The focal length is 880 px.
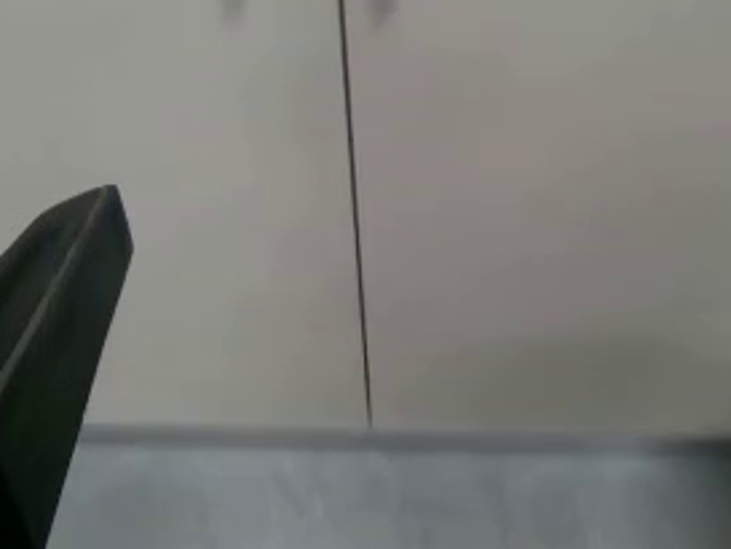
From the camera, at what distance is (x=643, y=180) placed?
22.43 inches

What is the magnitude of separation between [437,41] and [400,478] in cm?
53.2

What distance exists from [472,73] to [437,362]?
282 millimetres

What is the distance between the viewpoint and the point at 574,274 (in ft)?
2.097

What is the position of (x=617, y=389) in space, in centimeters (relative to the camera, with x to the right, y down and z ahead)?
(21.5, 9.8, 74.0)

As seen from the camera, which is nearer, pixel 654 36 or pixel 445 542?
pixel 654 36

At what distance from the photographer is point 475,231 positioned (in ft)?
2.006

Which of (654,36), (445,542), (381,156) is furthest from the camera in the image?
(445,542)

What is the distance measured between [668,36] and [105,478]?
707mm

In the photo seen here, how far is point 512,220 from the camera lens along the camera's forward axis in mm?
601

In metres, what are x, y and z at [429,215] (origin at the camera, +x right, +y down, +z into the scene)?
(0.045, -0.041, 0.602)

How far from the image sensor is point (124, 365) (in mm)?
736

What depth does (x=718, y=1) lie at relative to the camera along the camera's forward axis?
47.4cm

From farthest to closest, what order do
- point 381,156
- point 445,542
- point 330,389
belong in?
point 445,542 → point 330,389 → point 381,156

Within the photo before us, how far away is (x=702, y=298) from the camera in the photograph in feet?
2.133

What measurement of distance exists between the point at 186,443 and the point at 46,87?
1.621ft

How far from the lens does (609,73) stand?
512 mm

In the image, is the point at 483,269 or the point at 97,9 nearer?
the point at 97,9

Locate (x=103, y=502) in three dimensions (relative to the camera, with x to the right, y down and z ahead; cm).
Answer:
(-26.7, 23.2, 90.3)

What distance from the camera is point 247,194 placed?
0.594 meters

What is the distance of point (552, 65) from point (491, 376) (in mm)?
305

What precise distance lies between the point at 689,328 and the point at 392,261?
0.243 m

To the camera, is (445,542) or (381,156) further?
(445,542)
